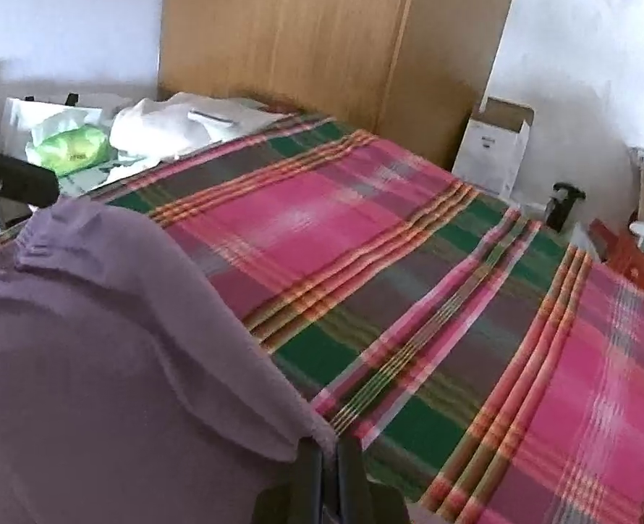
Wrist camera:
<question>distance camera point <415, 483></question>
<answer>190 millimeters</answer>
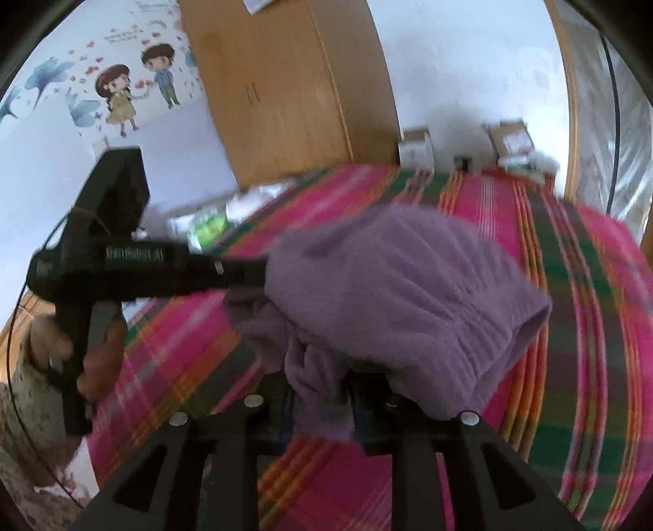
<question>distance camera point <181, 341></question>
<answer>261 millimeters</answer>
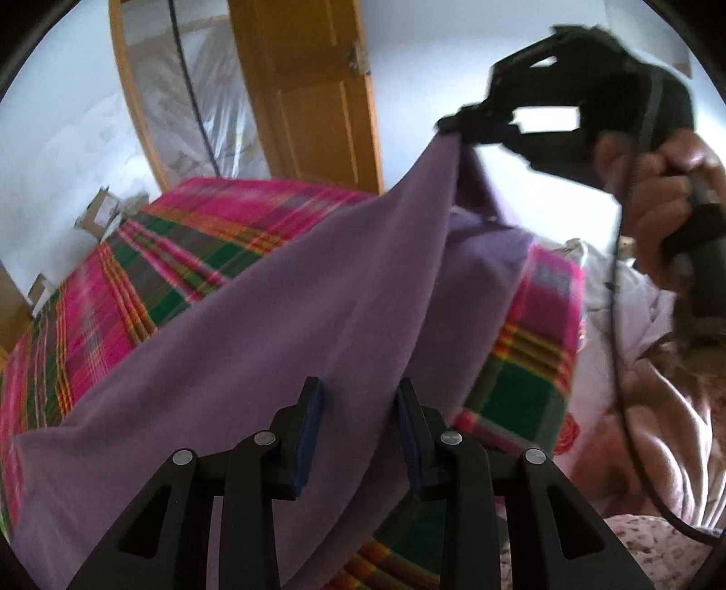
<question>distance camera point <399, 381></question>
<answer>117 millimeters</answer>
